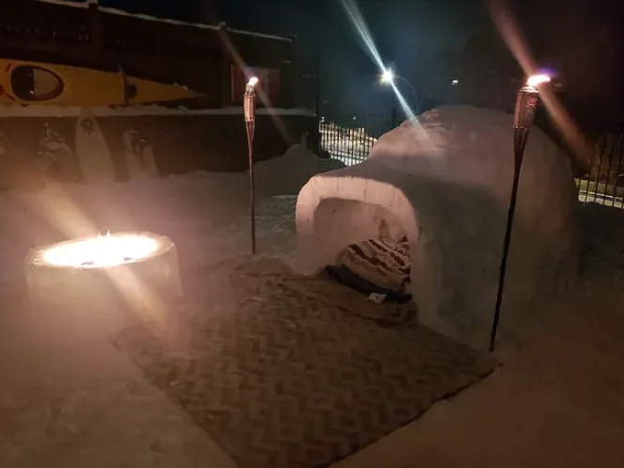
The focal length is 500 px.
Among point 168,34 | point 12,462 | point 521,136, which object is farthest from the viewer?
point 168,34

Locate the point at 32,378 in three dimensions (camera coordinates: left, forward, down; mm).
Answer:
(2220, 3951, 1144)

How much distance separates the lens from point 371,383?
13.0ft

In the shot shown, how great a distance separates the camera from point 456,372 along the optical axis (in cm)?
409

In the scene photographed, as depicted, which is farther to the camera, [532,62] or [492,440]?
[532,62]

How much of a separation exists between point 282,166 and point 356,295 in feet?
25.9

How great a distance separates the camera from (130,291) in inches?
199

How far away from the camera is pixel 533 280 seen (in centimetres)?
526

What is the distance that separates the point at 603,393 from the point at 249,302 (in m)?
3.37

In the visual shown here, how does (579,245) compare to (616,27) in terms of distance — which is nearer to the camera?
(579,245)

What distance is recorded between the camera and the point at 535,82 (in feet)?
13.1

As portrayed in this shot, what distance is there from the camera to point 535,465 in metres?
3.17

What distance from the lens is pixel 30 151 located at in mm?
8941

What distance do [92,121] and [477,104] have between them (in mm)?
14708

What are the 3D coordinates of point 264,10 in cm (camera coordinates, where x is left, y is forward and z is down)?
(137, 1446, -651)

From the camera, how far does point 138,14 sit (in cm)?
1000

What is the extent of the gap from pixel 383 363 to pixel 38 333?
3.19 metres

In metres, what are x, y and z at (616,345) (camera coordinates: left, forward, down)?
(-2.85, 4.63, 1.04)

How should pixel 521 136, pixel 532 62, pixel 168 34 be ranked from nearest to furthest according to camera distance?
1. pixel 521 136
2. pixel 168 34
3. pixel 532 62

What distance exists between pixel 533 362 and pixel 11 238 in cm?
706

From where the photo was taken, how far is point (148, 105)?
34.1ft

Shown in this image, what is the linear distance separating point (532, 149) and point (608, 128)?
10.7 m

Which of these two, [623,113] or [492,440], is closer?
[492,440]
